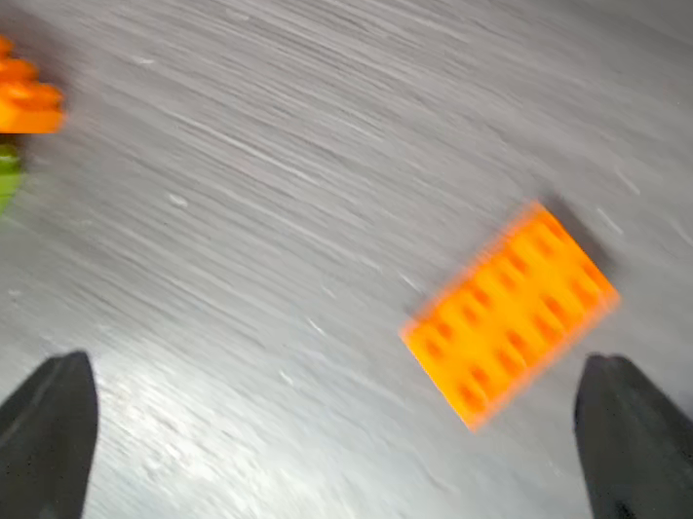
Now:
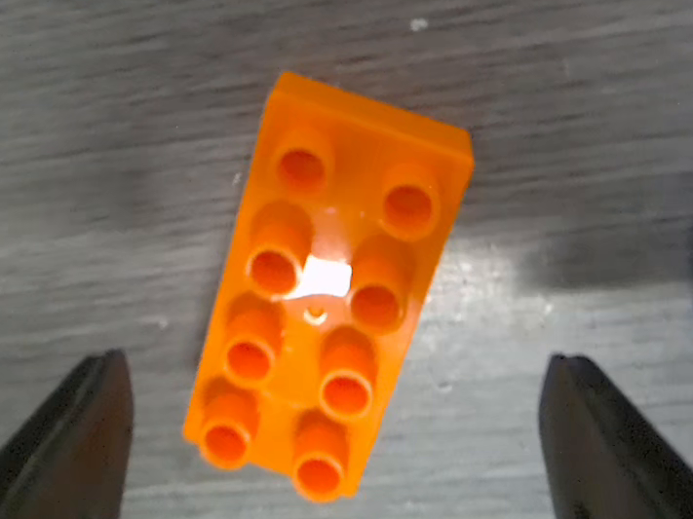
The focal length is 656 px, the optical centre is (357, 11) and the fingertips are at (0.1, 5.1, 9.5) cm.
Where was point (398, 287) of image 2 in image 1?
[553, 329]
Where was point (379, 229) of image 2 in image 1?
[564, 297]
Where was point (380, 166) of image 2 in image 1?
[568, 273]
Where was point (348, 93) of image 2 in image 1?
[568, 235]
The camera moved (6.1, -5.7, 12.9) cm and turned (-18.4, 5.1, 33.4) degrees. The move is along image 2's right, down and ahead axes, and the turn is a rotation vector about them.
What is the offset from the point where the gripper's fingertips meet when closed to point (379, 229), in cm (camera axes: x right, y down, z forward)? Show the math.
In image 1: (564, 297)
Lens distortion: small, but non-square pixels can throw off triangulation
Estimated depth ≈ 9.8 cm
Right of the camera ≈ 0.3 cm
Down from the camera ≈ 3.0 cm
From the fingertips = (right, down, depth) − fingertips = (0.3, 3.0, 9.8) − (0.1, 5.1, 9.5) = (0.2, -2.1, 0.3) cm
Would the fingertips close on that exact spot? maybe
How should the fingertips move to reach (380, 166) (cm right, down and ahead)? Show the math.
In image 1: (568, 273)
Lens distortion: small, but non-square pixels can throw off triangulation
Estimated depth ≈ 9.6 cm
Right of the camera ≈ 0.3 cm
Down from the camera ≈ 2.1 cm
From the fingertips = (right, down, depth) − fingertips = (0.3, 2.1, 9.6) − (0.1, 5.1, 9.5) = (0.2, -3.0, 0.1) cm
Would the fingertips close on that exact spot? no
